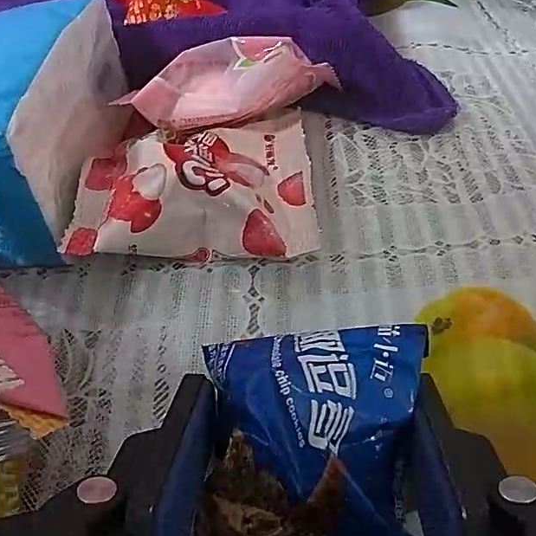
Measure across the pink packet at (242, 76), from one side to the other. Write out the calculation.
Real size ≈ 5.8 cm
Edge pixels: (140, 113), (304, 54)
Apparent size = √((304 - 140)² + (113 - 54)²) = 174 px
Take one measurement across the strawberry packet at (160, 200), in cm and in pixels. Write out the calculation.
Real size ≈ 7.2 cm
Edge pixels: (74, 213), (310, 180)
Apparent size = √((310 - 74)² + (213 - 180)²) = 238 px
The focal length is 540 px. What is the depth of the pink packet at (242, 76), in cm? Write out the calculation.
Depth = focal length · real size / apparent size = 540 · 5.8 / 174 = 18.0 cm
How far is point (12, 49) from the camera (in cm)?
13.9
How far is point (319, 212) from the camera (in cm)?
16.7
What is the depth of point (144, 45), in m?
0.191
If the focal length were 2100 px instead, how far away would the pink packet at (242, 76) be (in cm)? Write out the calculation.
Depth = focal length · real size / apparent size = 2100 · 5.8 / 174 = 70.0 cm
